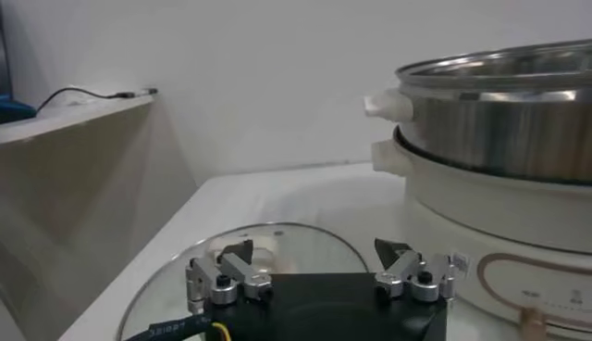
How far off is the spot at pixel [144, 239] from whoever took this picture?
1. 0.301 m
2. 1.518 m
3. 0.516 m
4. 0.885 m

4

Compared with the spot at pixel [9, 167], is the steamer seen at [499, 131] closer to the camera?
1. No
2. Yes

2

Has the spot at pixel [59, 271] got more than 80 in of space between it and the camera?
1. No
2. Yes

1

